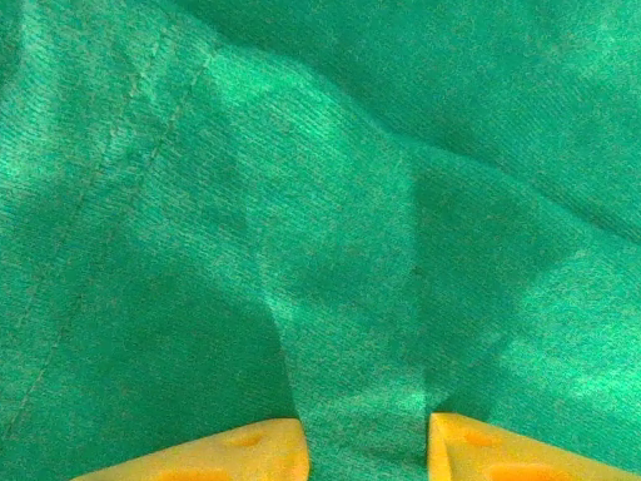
Camera-to-pixel (610, 196) range?
Answer: 8 cm
Estimate depth: pixel (210, 212).
Answer: 8 cm
How much distance separates the camera from pixel (43, 342)?
Answer: 8 cm
distance from camera to pixel (224, 412)?
Answer: 9 cm
Say the depth of pixel (163, 343).
Answer: 8 cm
For this image, is pixel (342, 118) less than 10 cm away from the camera?
Answer: yes
What's the as-the-crow-flies distance from pixel (610, 196) to pixel (342, 118)?
Answer: 5 cm
